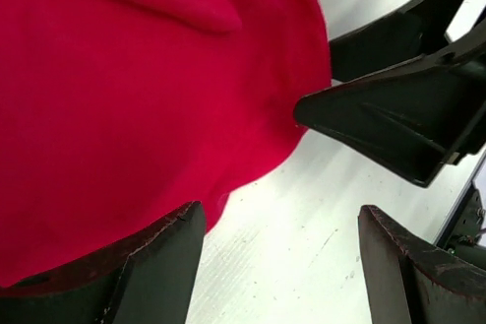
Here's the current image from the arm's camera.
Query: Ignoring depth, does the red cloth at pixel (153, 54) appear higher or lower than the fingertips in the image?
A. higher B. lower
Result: A
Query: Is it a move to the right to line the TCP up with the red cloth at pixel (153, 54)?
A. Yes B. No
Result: B
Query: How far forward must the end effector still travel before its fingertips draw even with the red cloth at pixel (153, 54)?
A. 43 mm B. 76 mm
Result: B
